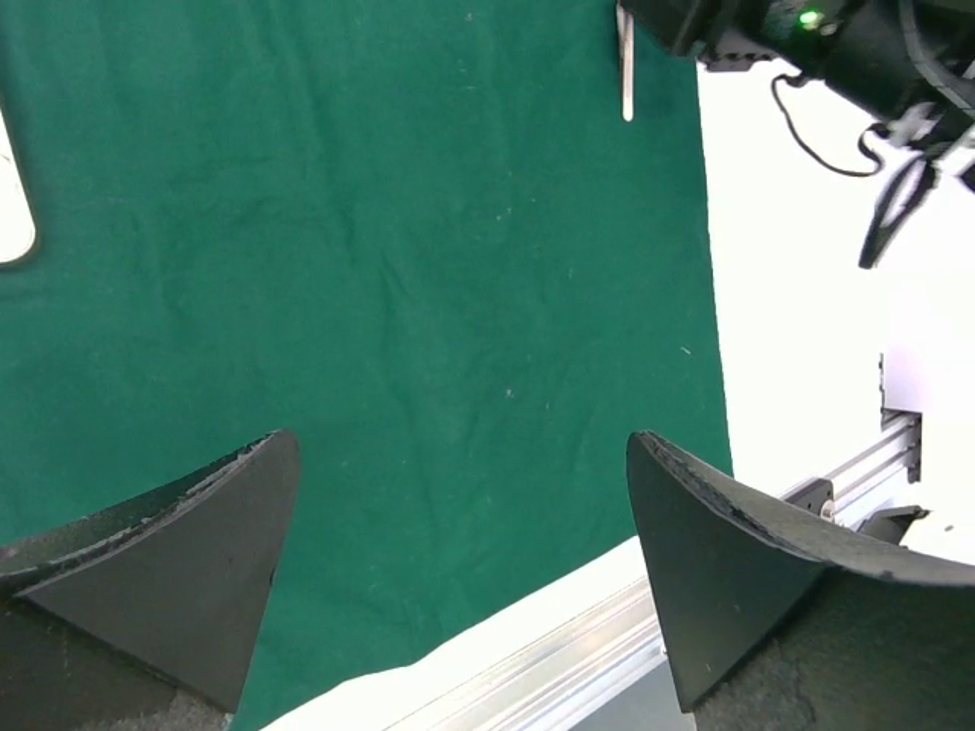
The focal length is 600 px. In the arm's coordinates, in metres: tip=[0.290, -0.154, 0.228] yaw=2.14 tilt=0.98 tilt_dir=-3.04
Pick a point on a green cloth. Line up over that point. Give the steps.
Green cloth: pixel (381, 229)
Going straight down, the gripper lands at: (265, 387)
Error right in the image ≈ 0.067 m
Error up in the image ≈ 0.092 m
Image right, in the arm's axes = (cos(yaw), sin(yaw)) = (cos(2.14), sin(2.14)) = (-0.539, 0.842)
Image up, in the arm's axes = (-sin(yaw), cos(yaw)) = (-0.842, -0.539)
Move = error right × image right + error up × image up = 0.067 × (-0.539, 0.842) + 0.092 × (-0.842, -0.539) = (-0.114, 0.007) m
Target = tip + move = (0.290, -0.154) + (-0.114, 0.007) = (0.176, -0.147) m
Distance to move = √((-0.114)² + 0.007²) = 0.114 m
Lined up before moving (within 0.02 m)? 0.114 ≥ 0.02, so no
